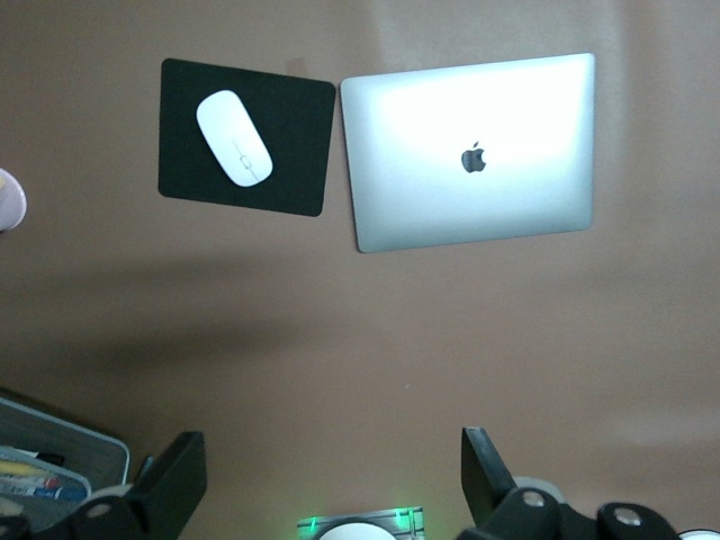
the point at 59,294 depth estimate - 572 millimeters.
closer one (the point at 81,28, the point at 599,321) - The point at 81,28.
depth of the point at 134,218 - 549 millimeters.
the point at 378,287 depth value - 578 millimeters.
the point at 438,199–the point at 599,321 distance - 284 millimeters.
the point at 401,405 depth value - 623 millimeters.
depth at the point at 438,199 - 547 millimeters.
